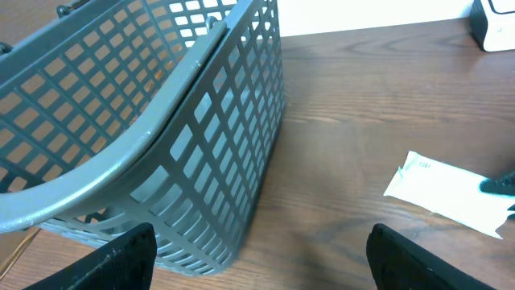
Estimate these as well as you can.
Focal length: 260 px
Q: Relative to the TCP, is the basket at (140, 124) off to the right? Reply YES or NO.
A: NO
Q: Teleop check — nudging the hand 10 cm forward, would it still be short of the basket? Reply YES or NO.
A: NO
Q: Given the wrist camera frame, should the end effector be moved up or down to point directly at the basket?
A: up
